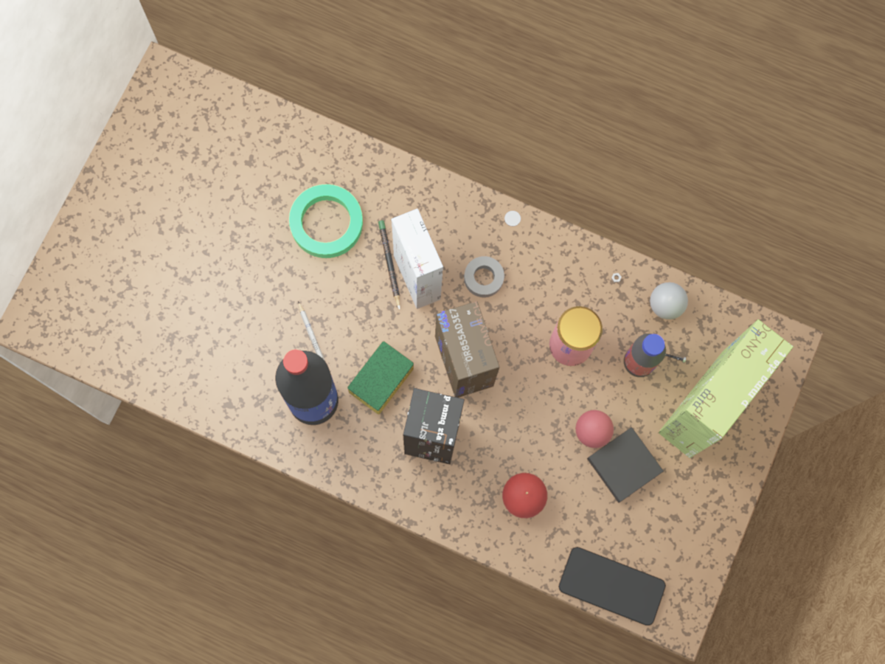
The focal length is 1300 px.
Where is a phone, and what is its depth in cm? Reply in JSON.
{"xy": [612, 586], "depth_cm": 190.6}
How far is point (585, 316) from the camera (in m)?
1.88
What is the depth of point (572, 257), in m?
2.02
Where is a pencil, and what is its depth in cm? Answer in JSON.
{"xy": [310, 331], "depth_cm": 198.2}
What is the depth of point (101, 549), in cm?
270.6
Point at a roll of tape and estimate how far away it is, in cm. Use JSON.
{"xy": [316, 197], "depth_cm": 201.3}
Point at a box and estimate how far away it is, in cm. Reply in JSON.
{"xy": [625, 465], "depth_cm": 193.2}
